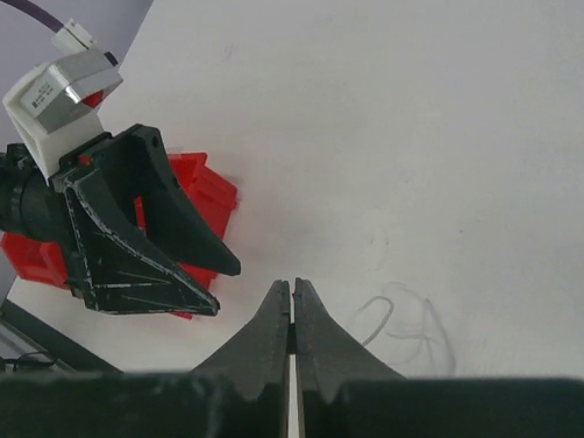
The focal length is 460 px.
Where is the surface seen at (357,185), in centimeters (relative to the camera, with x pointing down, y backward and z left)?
(-3.5, -48.2, -7.0)

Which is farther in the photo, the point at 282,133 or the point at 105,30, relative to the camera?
the point at 105,30

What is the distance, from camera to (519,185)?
397mm

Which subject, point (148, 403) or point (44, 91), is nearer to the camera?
point (148, 403)

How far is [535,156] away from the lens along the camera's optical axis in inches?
15.73

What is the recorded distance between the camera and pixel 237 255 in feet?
1.741

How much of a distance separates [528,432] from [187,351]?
0.523 meters

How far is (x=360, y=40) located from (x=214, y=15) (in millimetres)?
301

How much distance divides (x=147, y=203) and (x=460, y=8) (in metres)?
0.404

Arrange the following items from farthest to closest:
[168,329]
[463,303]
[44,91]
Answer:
1. [168,329]
2. [463,303]
3. [44,91]

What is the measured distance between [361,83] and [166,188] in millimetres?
307

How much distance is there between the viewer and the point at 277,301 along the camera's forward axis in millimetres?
120

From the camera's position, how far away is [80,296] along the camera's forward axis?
0.302 m

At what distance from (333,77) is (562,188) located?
29.3 centimetres

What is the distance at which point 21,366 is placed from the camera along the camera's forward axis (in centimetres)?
63.2

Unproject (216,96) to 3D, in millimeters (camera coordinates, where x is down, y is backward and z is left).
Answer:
(-177, -663, 108)

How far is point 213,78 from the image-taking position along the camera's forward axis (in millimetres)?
685

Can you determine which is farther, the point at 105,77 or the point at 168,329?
the point at 168,329

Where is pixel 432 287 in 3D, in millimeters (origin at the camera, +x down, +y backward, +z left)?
(61, -402, -125)

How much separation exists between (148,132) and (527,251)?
31.2cm

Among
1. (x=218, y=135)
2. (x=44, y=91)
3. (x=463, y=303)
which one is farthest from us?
(x=218, y=135)

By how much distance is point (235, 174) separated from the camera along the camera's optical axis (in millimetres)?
583

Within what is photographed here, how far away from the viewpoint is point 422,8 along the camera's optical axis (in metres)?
0.530
